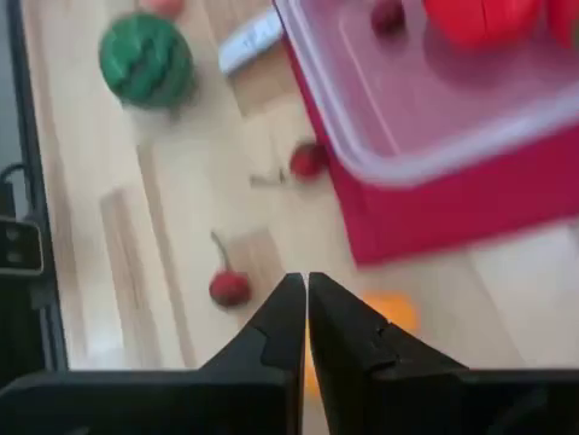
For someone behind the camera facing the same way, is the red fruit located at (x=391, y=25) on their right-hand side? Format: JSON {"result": "yes"}
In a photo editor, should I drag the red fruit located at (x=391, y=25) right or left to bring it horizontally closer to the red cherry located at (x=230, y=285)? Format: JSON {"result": "left"}
